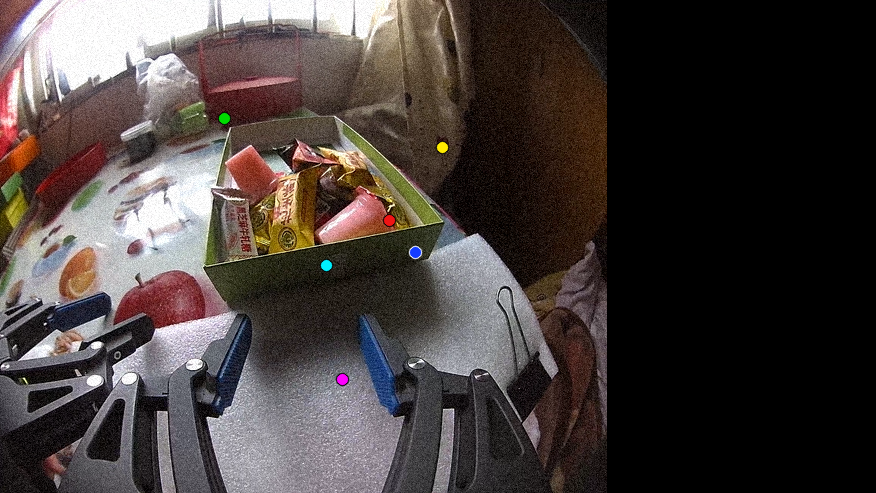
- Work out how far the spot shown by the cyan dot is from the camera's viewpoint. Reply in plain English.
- I'd estimate 13.3 centimeters.
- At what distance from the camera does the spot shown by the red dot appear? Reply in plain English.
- Approximately 13.0 centimeters.
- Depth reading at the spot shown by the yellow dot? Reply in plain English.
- I'd estimate 49.6 centimeters.
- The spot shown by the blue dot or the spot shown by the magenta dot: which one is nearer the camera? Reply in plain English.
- The spot shown by the magenta dot is the nearer one.
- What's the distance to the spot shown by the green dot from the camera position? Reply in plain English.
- Close to 41.6 centimeters.
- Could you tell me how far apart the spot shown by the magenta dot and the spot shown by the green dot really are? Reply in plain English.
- Looks like 51.2 centimeters.
